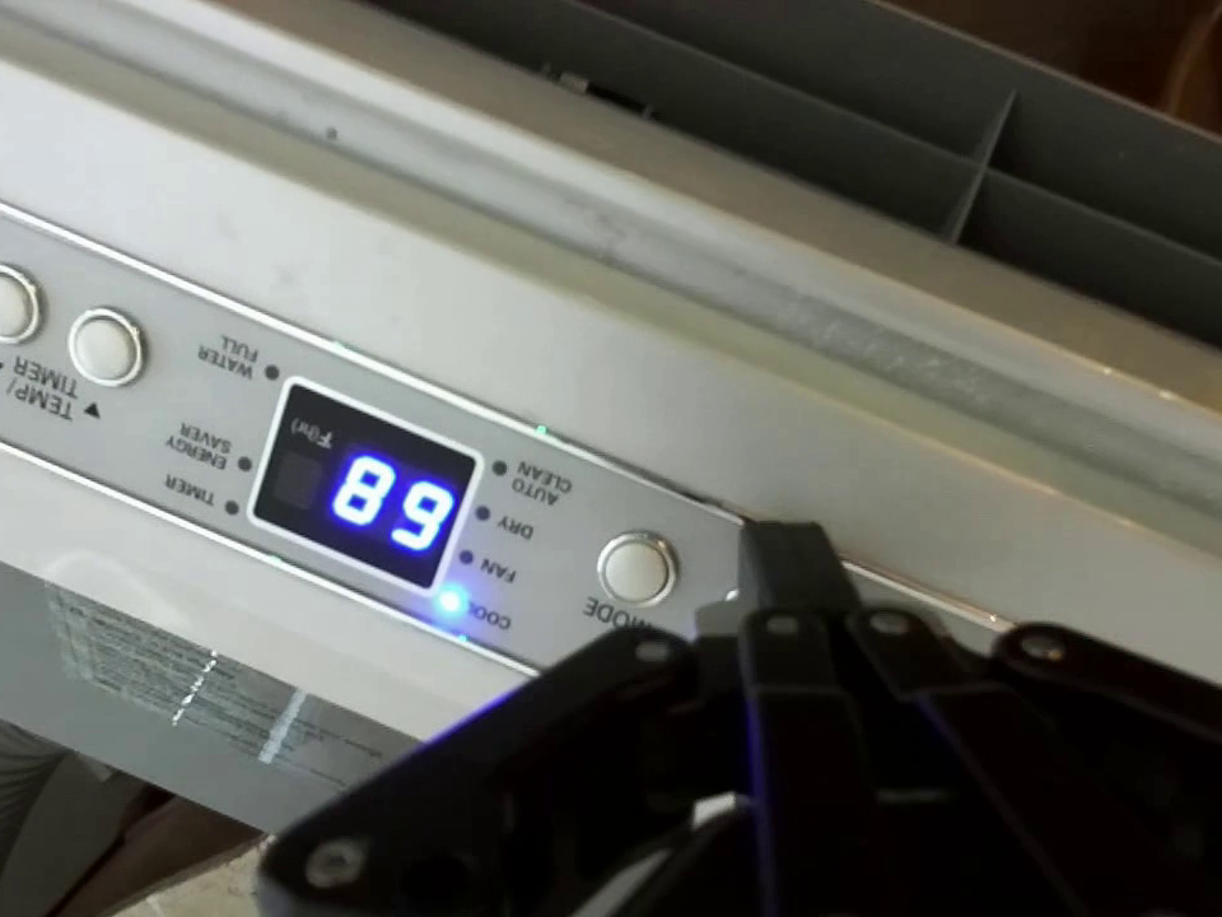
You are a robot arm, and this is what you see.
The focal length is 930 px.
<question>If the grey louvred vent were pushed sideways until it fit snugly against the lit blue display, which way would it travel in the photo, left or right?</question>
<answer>left</answer>
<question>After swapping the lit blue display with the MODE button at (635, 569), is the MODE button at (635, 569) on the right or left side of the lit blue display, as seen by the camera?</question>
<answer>left</answer>
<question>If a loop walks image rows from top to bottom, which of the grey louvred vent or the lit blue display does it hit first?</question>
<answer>the grey louvred vent</answer>
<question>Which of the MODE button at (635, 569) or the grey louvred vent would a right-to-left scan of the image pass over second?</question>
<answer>the MODE button</answer>
